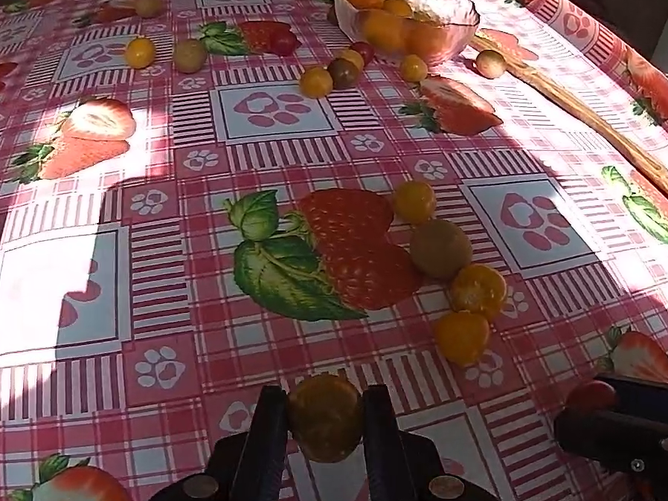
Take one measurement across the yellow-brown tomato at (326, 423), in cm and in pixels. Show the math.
True size: about 2.4 cm
Edge pixels: (321, 373), (330, 463)
Size in pixels = sqrt((330 - 321)^2 + (463 - 373)^2) = 90 px
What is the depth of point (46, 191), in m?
0.214
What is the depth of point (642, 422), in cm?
11.9
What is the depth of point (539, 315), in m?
0.199
